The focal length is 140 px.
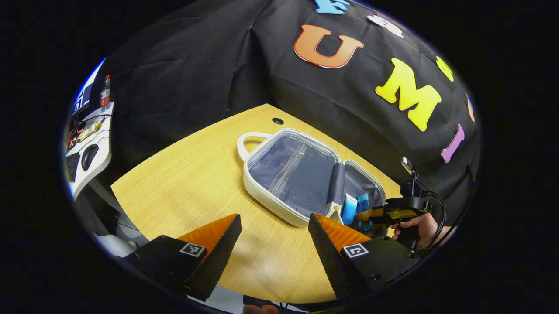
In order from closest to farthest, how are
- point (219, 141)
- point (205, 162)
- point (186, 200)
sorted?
point (186, 200) → point (205, 162) → point (219, 141)

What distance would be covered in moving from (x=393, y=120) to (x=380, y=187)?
1.248 feet

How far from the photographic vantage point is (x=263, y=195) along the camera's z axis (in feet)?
0.748

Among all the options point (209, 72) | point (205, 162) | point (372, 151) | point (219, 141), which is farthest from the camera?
point (372, 151)

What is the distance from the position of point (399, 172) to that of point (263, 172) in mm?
799

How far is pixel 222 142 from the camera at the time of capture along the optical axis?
35.6 cm

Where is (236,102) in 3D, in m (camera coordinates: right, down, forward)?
(-0.249, -0.380, 0.731)

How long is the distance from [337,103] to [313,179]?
469 mm

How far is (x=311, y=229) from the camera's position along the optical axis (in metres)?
0.128

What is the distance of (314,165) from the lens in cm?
36.5

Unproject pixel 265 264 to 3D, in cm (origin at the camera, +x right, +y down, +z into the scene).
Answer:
(-2.4, 21.2, 18.0)

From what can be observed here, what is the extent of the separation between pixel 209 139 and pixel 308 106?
0.497m

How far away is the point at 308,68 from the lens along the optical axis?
51.3 centimetres

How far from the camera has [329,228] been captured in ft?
0.346

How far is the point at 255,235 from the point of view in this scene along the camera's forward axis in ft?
0.723

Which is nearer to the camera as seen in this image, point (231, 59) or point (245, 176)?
point (245, 176)

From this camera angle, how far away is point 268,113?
1.996 feet

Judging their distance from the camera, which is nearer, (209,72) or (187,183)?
(187,183)

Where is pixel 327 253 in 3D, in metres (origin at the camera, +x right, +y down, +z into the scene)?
(0.036, 0.080, 0.077)

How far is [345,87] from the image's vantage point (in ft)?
1.648

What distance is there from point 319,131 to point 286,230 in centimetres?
57.3

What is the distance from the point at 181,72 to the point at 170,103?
0.617 ft

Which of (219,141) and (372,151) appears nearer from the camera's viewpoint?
(219,141)
